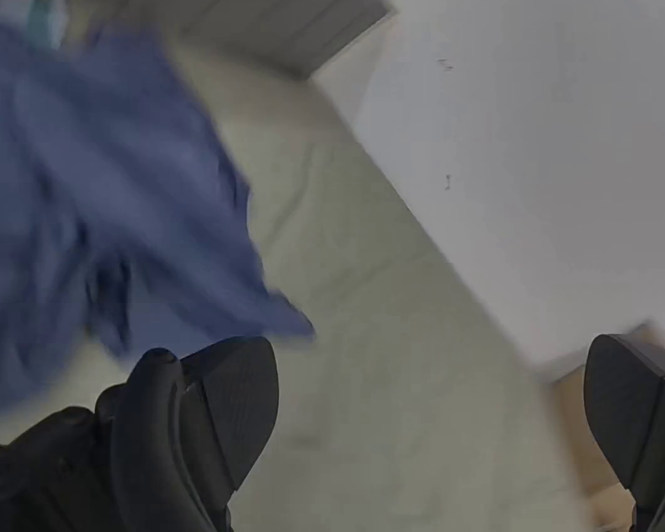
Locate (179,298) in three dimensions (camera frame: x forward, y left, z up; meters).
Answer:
(0.367, 0.163, -0.040)

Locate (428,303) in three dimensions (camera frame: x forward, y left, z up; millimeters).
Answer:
(858, -229, -96)

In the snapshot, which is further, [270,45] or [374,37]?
[374,37]

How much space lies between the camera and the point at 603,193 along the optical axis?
925 millimetres

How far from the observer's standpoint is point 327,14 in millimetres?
770

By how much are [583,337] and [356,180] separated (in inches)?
40.99

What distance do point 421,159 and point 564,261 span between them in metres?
0.624

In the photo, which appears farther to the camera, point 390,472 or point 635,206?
point 635,206

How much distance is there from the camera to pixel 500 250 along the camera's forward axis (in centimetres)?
113.1

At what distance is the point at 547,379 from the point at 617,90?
1.147 meters

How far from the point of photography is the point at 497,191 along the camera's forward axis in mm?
1067

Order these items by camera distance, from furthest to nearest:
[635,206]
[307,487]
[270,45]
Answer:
1. [635,206]
2. [270,45]
3. [307,487]

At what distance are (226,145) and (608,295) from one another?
130.2 cm

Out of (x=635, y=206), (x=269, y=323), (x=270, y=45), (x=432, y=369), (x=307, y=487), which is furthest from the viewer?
(x=635, y=206)

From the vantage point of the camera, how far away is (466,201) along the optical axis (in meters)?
1.119

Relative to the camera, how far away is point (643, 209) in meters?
0.881

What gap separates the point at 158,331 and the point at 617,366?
1.171 ft

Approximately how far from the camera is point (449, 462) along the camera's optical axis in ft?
1.738

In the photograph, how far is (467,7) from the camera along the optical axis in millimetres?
888

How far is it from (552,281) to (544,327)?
189 millimetres

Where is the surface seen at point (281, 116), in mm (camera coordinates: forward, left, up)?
(777, 130, 334)

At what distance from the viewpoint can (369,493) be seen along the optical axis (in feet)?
1.295
